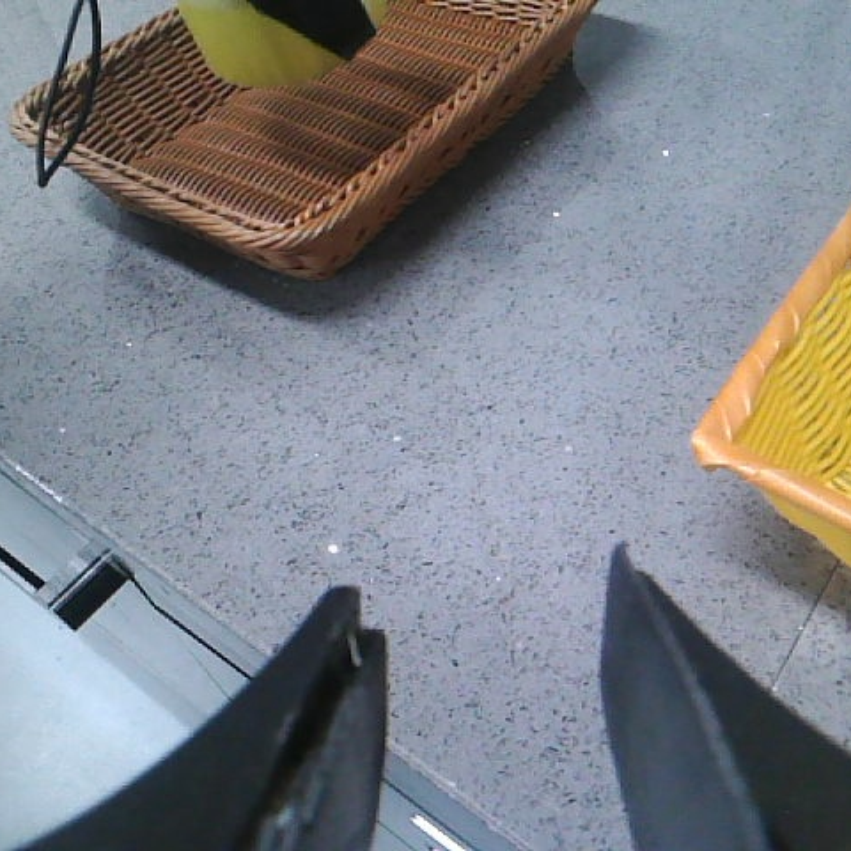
- the tape located at (256,41) left or right of hand: left
